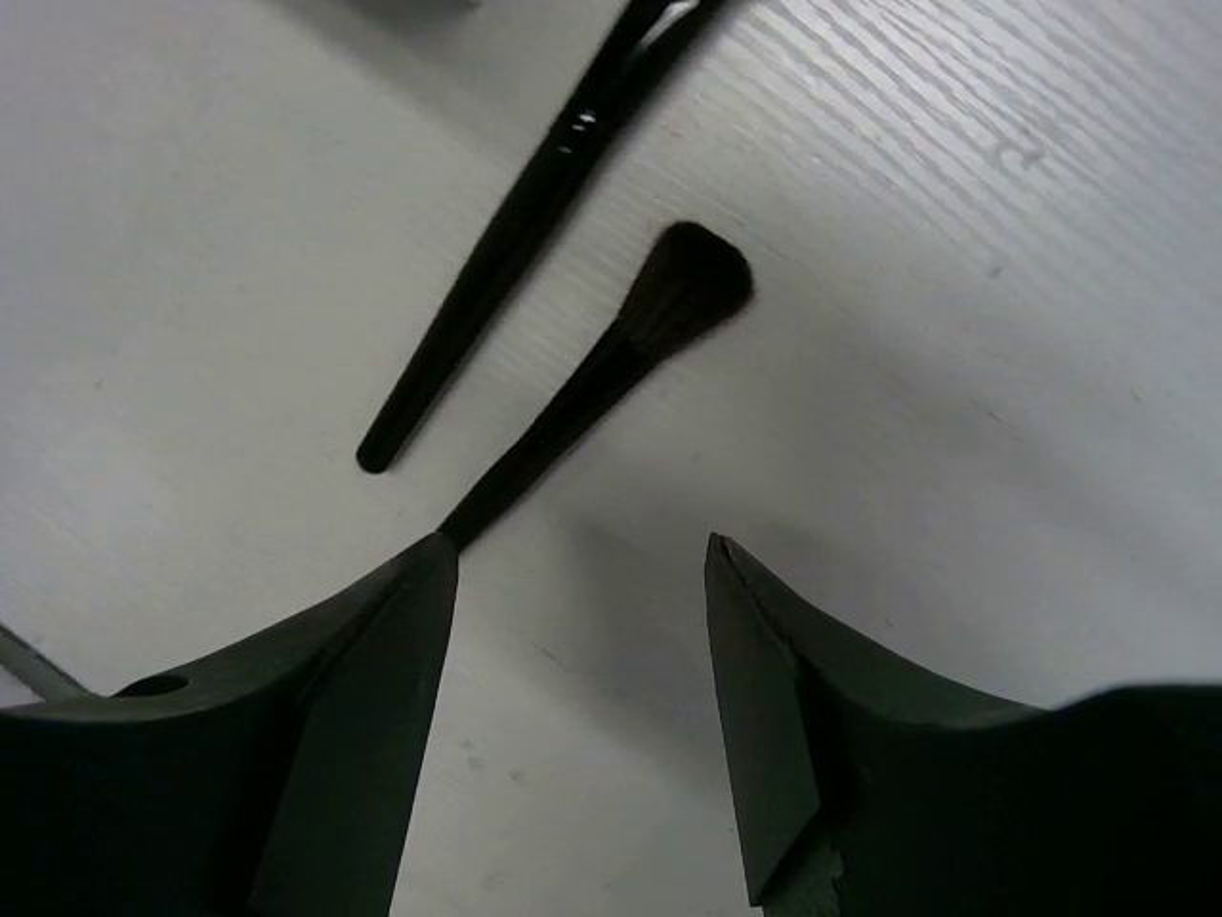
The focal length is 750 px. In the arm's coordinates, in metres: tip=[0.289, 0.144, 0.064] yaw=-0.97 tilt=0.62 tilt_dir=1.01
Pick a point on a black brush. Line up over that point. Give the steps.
Black brush: at (594, 381)
Spot straight below the gripper: (645, 468)
Offset right in the picture: about -0.012 m
Offset up in the picture: about 0.024 m
Picture right, in the arm's axes = (cos(yaw), sin(yaw)) = (cos(-0.97), sin(-0.97)) = (0.565, -0.825)
Picture up, in the arm's axes = (-sin(yaw), cos(yaw)) = (0.825, 0.565)
Move = offset right * picture right + offset up * picture up = -0.012 * (0.565, -0.825) + 0.024 * (0.825, 0.565) = (0.013, 0.023) m
New position = tip + move = (0.289, 0.144) + (0.013, 0.023) = (0.302, 0.167) m
Distance to move = sqrt(0.013^2 + 0.023^2) = 0.026 m
Lined up before moving (within 0.02 m)? 0.026 >= 0.02, so no
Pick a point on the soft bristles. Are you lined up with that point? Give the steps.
Soft bristles: at (692, 285)
Spot straight below the gripper: (645, 468)
Offset right in the picture: about 0.012 m
Offset up in the picture: about 0.049 m
Picture right, in the arm's axes = (cos(yaw), sin(yaw)) = (cos(-0.97), sin(-0.97)) = (0.565, -0.825)
Picture up, in the arm's axes = (-sin(yaw), cos(yaw)) = (0.825, 0.565)
Move = offset right * picture right + offset up * picture up = 0.012 * (0.565, -0.825) + 0.049 * (0.825, 0.565) = (0.047, 0.018) m
New position = tip + move = (0.289, 0.144) + (0.047, 0.018) = (0.336, 0.162) m
Distance to move = sqrt(0.047^2 + 0.018^2) = 0.050 m
Lined up (within 0.02 m)? 0.050 >= 0.02, so no
